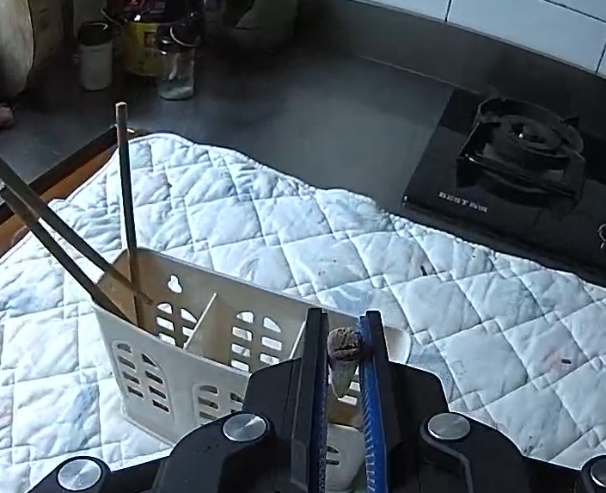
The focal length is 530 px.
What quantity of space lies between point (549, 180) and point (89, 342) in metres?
0.677

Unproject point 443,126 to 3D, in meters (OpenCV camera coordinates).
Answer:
(0.242, -0.205, 0.878)

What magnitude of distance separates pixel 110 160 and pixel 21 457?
41.5 cm

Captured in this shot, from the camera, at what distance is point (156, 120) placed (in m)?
0.779

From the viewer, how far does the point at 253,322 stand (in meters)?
0.354

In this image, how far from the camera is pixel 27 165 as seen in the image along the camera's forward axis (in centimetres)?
66.1

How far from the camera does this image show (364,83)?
0.969 meters

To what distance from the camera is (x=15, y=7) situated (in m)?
0.633

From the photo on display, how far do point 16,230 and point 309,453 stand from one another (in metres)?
0.577

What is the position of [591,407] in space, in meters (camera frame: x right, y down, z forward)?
(0.274, 0.162, 0.441)

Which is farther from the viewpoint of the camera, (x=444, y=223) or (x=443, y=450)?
(x=444, y=223)

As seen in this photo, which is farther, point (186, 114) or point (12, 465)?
point (186, 114)

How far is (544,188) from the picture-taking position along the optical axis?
75.8cm

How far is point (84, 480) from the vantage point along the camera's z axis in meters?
0.069

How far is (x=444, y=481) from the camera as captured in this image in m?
0.076

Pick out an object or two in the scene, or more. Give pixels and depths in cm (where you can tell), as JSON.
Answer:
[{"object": "white quilted cloth", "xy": [511, 323], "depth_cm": 52.1}, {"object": "chopstick", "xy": [343, 348]}, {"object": "gas hob", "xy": [596, 194], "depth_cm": 78.4}, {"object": "round chopping block", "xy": [3, 4], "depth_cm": 64.3}]

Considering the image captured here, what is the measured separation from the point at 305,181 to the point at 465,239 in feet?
0.742
